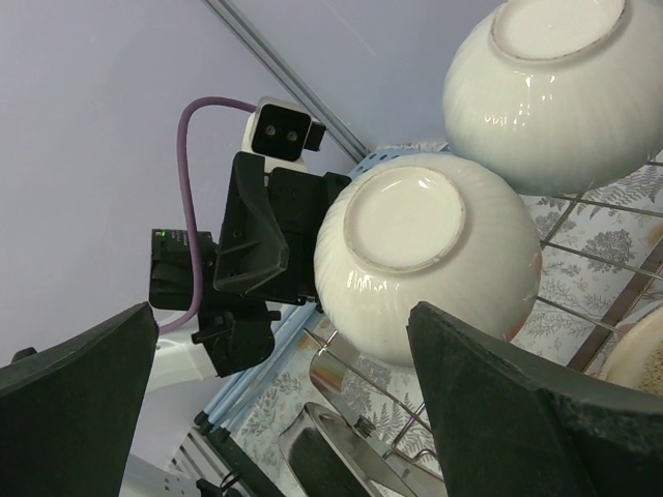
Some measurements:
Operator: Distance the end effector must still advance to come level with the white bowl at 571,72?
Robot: roughly 10.6 cm
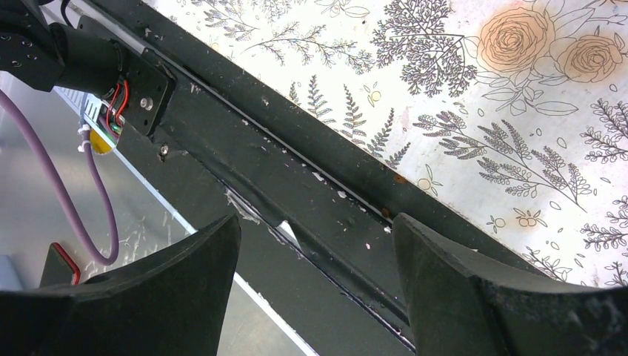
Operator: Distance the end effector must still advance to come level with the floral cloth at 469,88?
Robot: roughly 9.8 cm
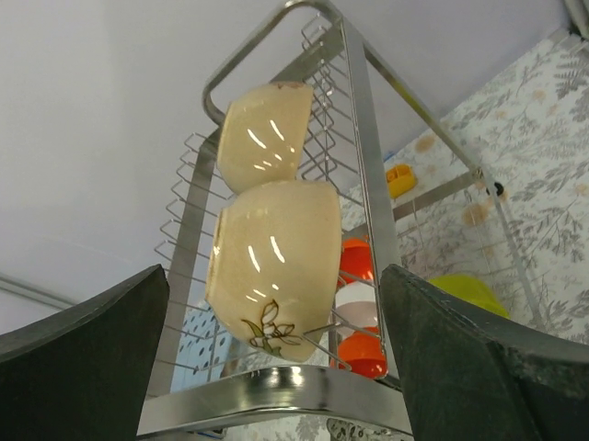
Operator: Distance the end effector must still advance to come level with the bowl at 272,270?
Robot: roughly 3.3 cm
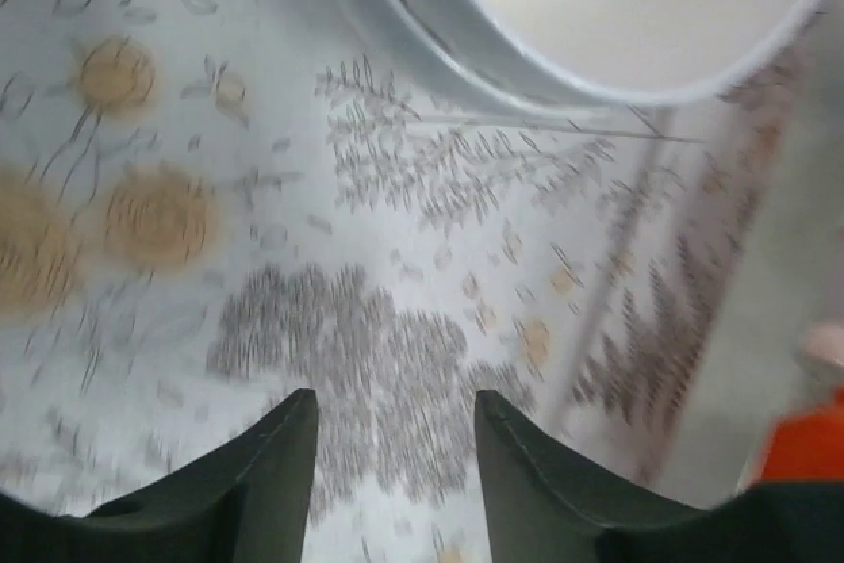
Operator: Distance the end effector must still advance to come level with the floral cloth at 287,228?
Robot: roughly 5.7 cm
